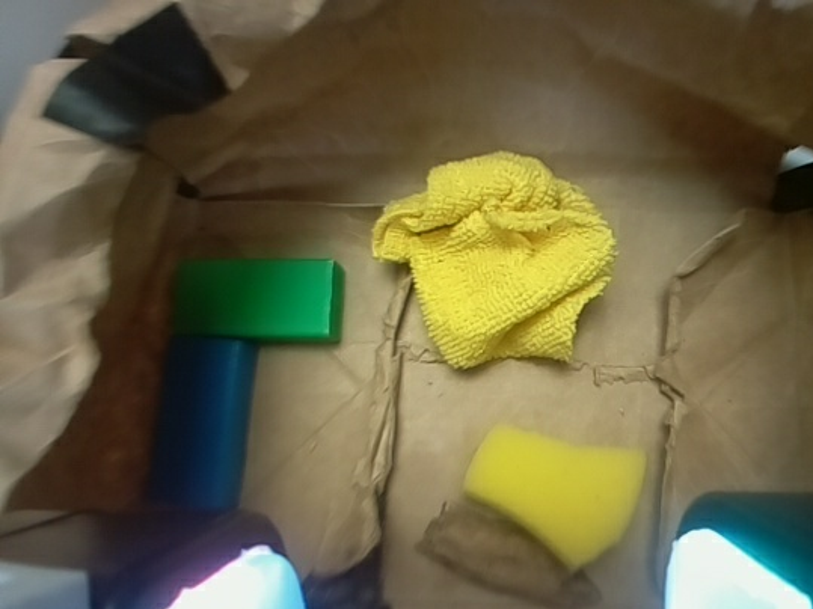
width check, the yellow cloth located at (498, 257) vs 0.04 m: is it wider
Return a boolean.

True

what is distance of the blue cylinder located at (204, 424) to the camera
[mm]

178 mm

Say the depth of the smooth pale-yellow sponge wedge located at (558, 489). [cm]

15.9 cm

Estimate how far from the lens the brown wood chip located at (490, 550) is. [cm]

17.0 cm

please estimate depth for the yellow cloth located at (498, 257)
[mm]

164 mm

